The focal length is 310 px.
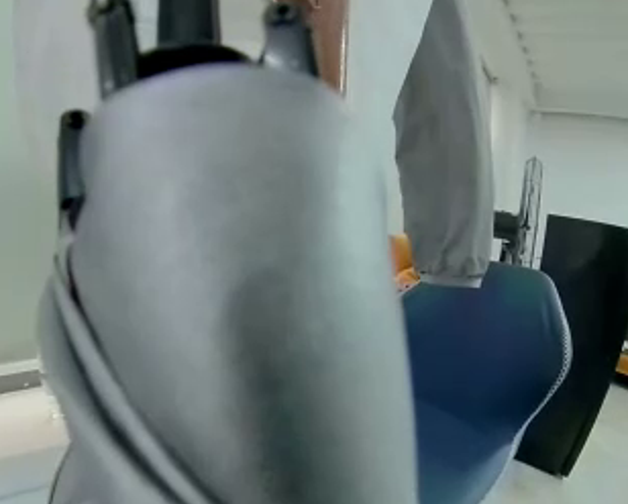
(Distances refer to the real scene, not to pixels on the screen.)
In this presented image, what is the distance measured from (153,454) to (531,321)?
0.80 m

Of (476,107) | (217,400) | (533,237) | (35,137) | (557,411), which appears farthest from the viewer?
(533,237)

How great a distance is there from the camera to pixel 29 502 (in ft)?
1.05

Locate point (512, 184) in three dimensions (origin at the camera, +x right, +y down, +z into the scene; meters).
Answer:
(1.829, -0.695, 2.747)

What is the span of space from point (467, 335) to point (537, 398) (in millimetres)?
220

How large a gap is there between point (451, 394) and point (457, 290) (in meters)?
0.27

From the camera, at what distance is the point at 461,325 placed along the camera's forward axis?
2.408ft

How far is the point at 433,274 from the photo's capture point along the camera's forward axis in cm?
34.5

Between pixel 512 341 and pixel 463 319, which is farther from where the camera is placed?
pixel 463 319

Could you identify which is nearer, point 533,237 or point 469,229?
point 469,229

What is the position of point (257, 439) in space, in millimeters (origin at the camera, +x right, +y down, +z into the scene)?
(-9, 31, 44)

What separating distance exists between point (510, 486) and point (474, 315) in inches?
32.48

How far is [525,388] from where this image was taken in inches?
23.00

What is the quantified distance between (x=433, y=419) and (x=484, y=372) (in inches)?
6.71

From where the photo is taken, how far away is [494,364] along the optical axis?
0.65 meters

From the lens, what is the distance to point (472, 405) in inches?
25.77

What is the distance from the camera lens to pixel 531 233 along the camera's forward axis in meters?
1.65

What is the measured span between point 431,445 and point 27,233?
106.2 cm

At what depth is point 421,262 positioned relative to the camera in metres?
0.36

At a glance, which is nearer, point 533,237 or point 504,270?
point 504,270

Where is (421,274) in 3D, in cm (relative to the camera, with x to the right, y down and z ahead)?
(12.5, 2.3, 35.7)

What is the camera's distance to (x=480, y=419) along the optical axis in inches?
24.75

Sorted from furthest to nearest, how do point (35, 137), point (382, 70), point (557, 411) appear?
1. point (557, 411)
2. point (35, 137)
3. point (382, 70)
